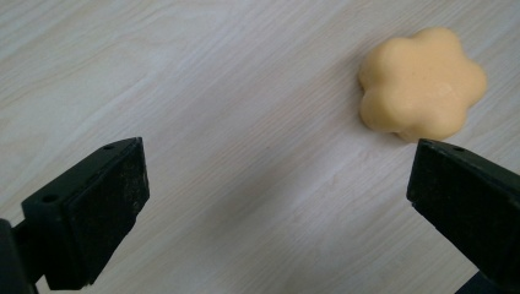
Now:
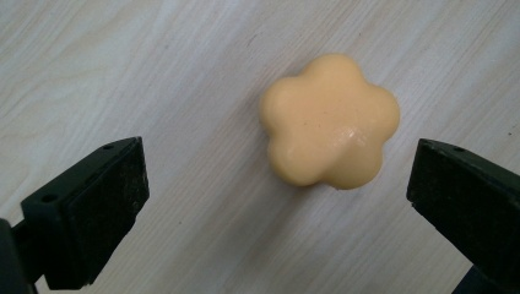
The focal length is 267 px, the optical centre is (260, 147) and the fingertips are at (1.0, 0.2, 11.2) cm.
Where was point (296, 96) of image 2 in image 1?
[408, 51]
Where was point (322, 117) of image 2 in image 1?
[427, 71]
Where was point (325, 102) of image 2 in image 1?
[431, 61]
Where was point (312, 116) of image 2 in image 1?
[419, 69]
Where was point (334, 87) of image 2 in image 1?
[439, 51]
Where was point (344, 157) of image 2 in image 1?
[439, 107]
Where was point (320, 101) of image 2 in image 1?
[427, 59]
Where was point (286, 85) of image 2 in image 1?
[399, 42]
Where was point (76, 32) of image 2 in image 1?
out of view
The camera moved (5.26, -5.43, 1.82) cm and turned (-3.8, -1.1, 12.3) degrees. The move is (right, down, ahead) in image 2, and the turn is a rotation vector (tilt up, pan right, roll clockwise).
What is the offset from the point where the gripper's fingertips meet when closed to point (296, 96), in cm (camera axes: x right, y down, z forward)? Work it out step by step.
Same point in image 1: (408, 51)
Lens distortion: small
Without the rotation = (408, 51) rotated by (3.8, 1.1, -12.3) degrees = (393, -2)
Shift in y = -2 - 96 = -98 px
Pixels from centre = -2 - 147 = -149 px
Depth = (focal length × move down - pixels from centre × move ahead) / shift = (267 × (-5.43) - (-149) × 1.82) / (-98) = (-1449.81 - (-271.18)) / (-98) = -1178.63 / (-98) = 12.0 cm
Right of the camera = (x - centre x) × depth / focal length = (296 - 260) × 12.0 / 267 = 1.6 cm
Down from the camera = (y - centre y) × depth / focal length = (96 - 147) × 12.0 / 267 = -2.3 cm
Offset = (right, down, depth) - fingertips = (1.6, -2.3, 12.0) - (1.0, 0.2, 11.2) = (0.6, -2.5, 0.8) cm
Is that point where the fingertips would close? no
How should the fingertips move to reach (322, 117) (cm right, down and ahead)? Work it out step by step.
Same point in image 1: (427, 71)
Lens distortion: small
Without the rotation = (427, 71) rotated by (3.8, 1.1, -12.3) degrees = (416, 14)
Shift in y = 14 - 117 = -103 px
Pixels from centre = 14 - 147 = -133 px
Depth = (focal length × move down - pixels from centre × move ahead) / shift = (267 × (-5.43) - (-133) × 1.82) / (-103) = (-1449.81 - (-242.06)) / (-103) = -1207.75 / (-103) = 11.7 cm
Right of the camera = (x - centre x) × depth / focal length = (322 - 260) × 11.7 / 267 = 2.7 cm
Down from the camera = (y - centre y) × depth / focal length = (117 - 147) × 11.7 / 267 = -1.3 cm
Offset = (right, down, depth) - fingertips = (2.7, -1.3, 11.7) - (1.0, 0.2, 11.2) = (1.7, -1.5, 0.5) cm
Is that point where the fingertips would close? maybe
